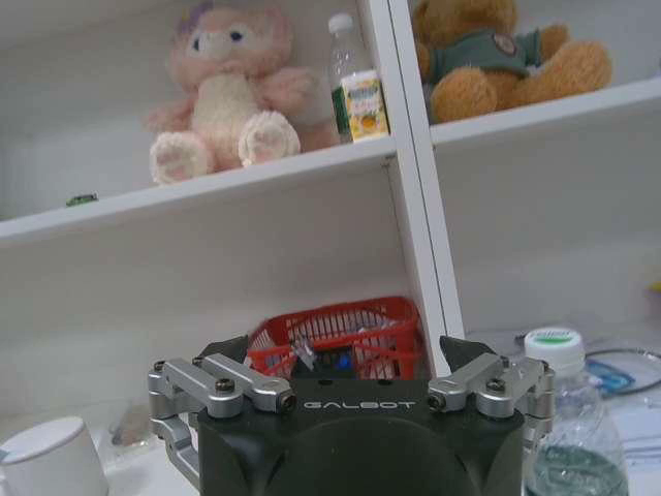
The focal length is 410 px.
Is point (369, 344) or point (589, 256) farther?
point (589, 256)

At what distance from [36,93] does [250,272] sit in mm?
500

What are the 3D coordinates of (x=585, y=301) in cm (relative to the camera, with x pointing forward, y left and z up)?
(66.8, -43.5, -8.3)

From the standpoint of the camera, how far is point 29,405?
0.80 m

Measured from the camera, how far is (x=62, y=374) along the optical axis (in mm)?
786

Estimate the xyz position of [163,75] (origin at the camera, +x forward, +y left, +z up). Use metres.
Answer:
(0.687, 0.277, 0.302)

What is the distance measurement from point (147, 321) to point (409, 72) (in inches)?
24.58

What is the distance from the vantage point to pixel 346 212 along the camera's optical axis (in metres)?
0.69

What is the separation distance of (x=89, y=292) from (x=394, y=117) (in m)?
0.65

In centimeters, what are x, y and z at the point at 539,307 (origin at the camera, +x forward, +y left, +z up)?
(67.8, -36.3, -9.4)

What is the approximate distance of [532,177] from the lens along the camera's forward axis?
65.1 centimetres

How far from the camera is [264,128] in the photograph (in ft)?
1.53

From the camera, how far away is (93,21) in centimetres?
67.5

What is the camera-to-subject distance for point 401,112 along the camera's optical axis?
1.413 ft

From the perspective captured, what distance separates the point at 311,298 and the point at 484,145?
372mm

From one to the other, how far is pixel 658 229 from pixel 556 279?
0.17 m

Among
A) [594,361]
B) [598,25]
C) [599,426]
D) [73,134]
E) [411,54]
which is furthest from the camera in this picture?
[73,134]

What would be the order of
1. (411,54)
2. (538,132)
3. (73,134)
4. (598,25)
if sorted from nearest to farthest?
(411,54) < (538,132) < (598,25) < (73,134)

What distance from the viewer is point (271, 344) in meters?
0.67

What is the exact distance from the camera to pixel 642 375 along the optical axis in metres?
0.47

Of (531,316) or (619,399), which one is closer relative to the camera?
(619,399)

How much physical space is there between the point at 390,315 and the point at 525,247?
0.25m

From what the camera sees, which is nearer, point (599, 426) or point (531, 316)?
point (599, 426)
